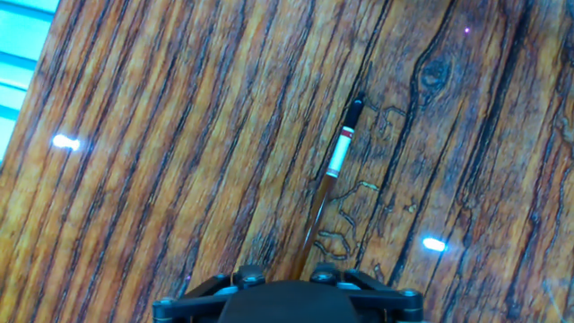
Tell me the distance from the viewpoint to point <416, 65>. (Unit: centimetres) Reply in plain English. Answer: The estimated depth of point <416, 65> from the camera is 29.2 cm.
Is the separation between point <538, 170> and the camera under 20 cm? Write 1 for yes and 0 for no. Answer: 0
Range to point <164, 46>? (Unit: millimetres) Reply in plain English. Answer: In this image, the depth of point <164, 46> is roughly 304 mm.
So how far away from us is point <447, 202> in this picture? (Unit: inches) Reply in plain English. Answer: The camera is separated from point <447, 202> by 11.1 in.
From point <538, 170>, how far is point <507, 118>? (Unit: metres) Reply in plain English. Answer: As the crow flies, point <538, 170> to point <507, 118> is 0.041 m.
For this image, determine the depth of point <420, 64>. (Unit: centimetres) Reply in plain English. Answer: The camera sees point <420, 64> at a depth of 29.2 cm.
